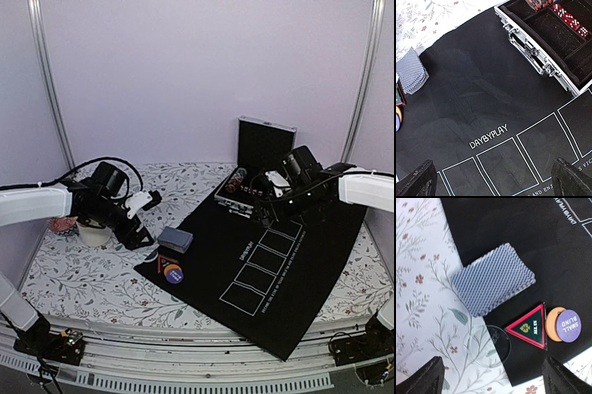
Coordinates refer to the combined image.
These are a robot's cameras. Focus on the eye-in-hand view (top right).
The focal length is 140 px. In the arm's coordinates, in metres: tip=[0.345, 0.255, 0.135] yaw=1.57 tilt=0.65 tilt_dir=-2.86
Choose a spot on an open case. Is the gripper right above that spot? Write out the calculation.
Open case: pixel (540, 61)
Going straight down, the gripper lands at: (510, 143)
Error right in the picture ≈ 0.057 m
Error up in the picture ≈ 0.128 m
Picture right, in the arm's axes = (cos(yaw), sin(yaw)) = (cos(1.57), sin(1.57)) = (0.001, 1.000)
Picture up, in the arm's axes = (-sin(yaw), cos(yaw)) = (-1.000, 0.001)
Move = error right × picture right + error up × picture up = 0.057 × (0.001, 1.000) + 0.128 × (-1.000, 0.001) = (-0.128, 0.057) m
New position = tip + move = (0.345, 0.255) + (-0.128, 0.057) = (0.217, 0.312) m
Length of the move = √((-0.128)² + 0.057²) = 0.140 m
Lined up (within 0.02 m)? 0.140 ≥ 0.02, so no
